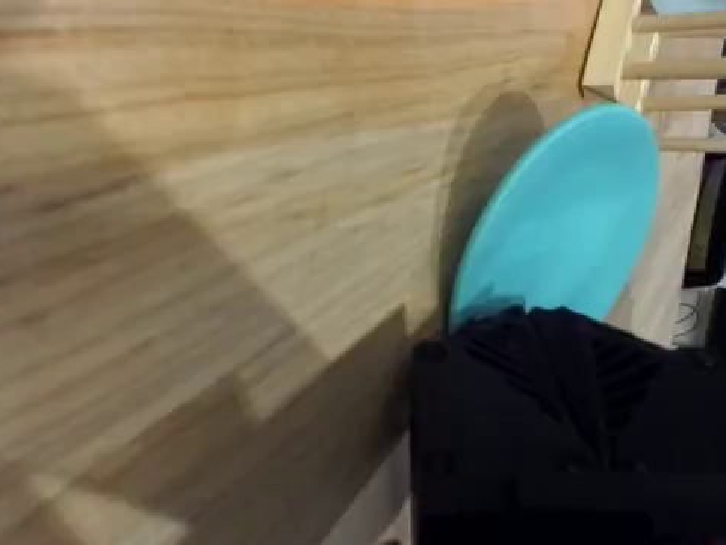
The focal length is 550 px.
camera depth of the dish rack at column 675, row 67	241 millimeters.
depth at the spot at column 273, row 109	106 millimeters.
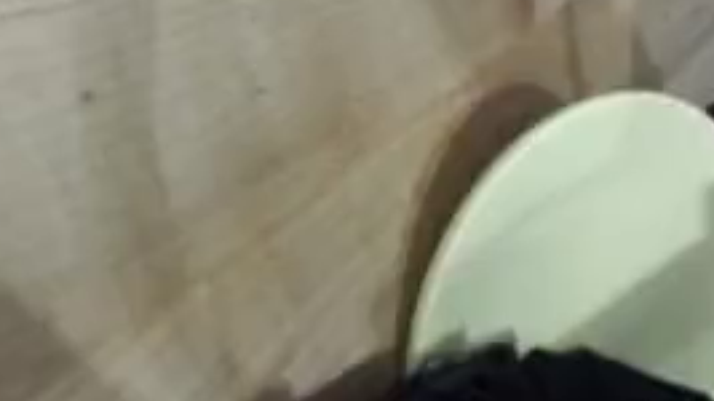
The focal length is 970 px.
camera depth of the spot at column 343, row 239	174 millimeters.
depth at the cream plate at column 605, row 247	207 millimeters.
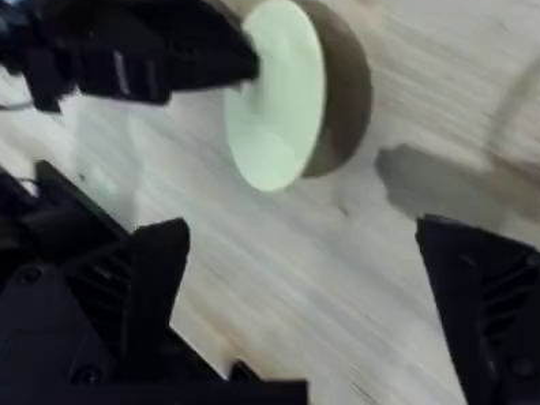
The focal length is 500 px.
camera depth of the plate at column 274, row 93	310 millimeters.
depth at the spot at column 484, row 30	233 millimeters.
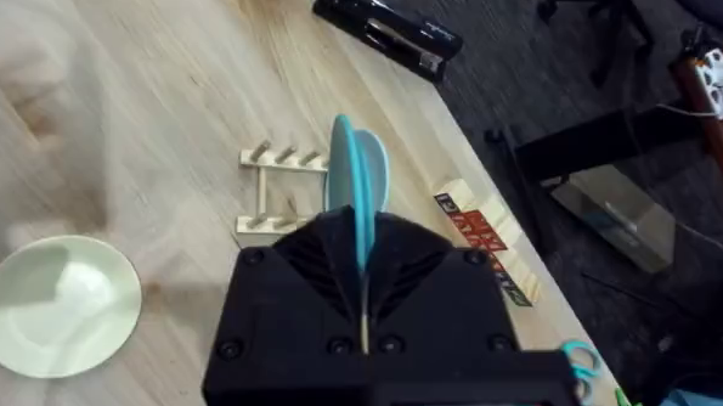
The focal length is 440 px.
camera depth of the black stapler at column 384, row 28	514 millimeters.
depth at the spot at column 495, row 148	1746 millimeters.
